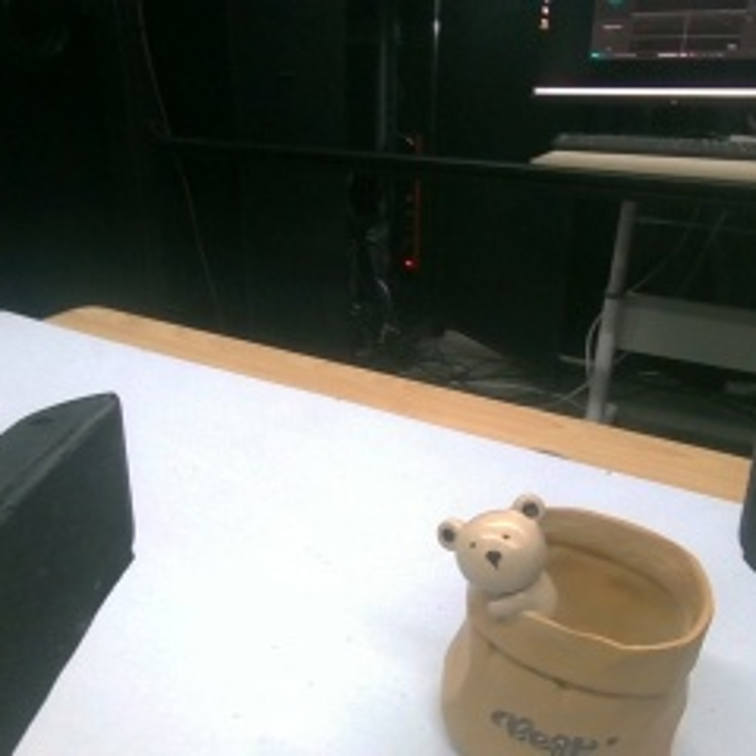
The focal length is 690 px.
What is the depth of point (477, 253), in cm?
207.7
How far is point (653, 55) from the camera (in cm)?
144.7
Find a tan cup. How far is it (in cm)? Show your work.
Pixel: (565, 685)
Opposite edges: (461, 633), (704, 633)
Apparent size = 704 - 461 = 243 px
Actual size ≈ 7.8 cm
Distance = focal length * actual size / apparent size = 690 * 7.8 / 243 = 22.1 cm
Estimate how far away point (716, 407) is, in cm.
195.2
